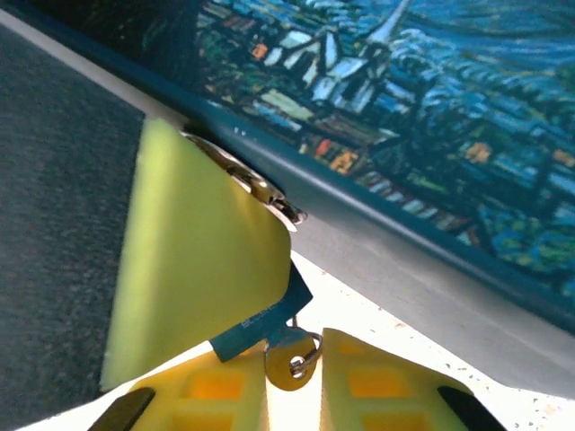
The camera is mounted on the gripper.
(1) In this picture, how far from the camera is the key at (x=292, y=361)? Roughly is fine. Say it as you would aloud.
Solution: eighty-one millimetres
(2) I'd like the distance from the camera to the blue tag at (x=260, y=323). Roughly is fine. Say it as you would aloud.
Solution: seventy-four millimetres
(3) From the camera, how far is point (x=349, y=342)? Roughly is fine. Say it as you would aloud.
Solution: eighty-two millimetres
